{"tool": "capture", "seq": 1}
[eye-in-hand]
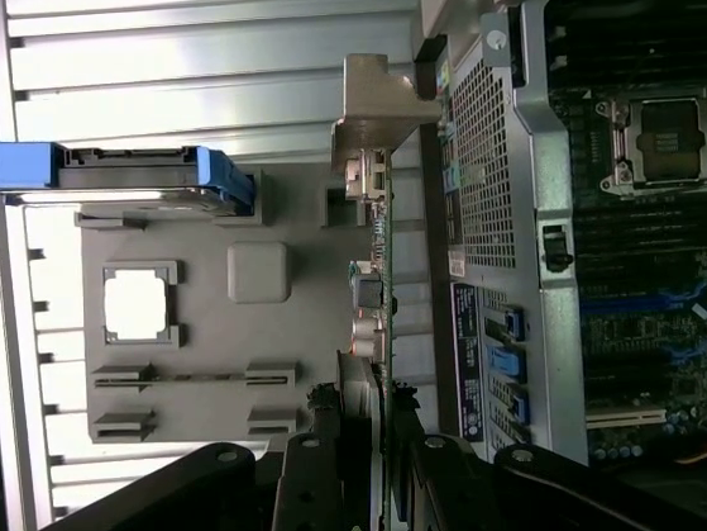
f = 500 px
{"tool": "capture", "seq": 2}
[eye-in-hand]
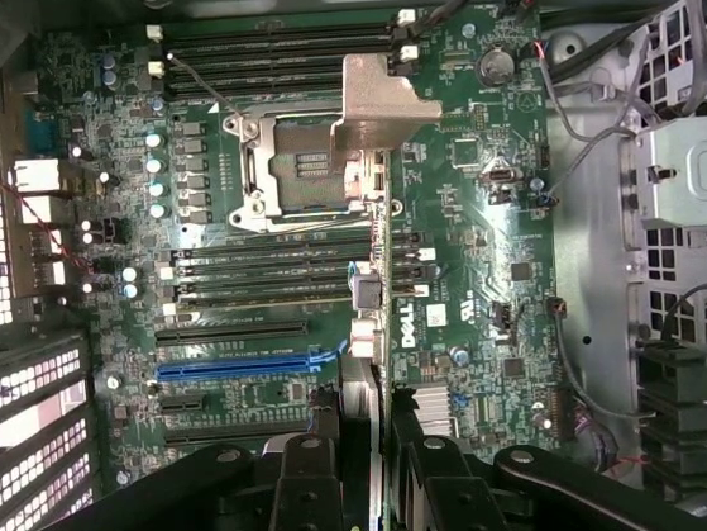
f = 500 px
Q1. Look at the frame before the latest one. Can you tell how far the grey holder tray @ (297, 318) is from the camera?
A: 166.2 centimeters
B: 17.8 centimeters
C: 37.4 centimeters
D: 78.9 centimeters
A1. C

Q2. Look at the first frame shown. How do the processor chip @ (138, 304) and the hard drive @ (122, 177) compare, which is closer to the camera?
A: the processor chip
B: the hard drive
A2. B

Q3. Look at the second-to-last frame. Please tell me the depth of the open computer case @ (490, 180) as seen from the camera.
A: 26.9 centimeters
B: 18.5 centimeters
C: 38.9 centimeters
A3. A

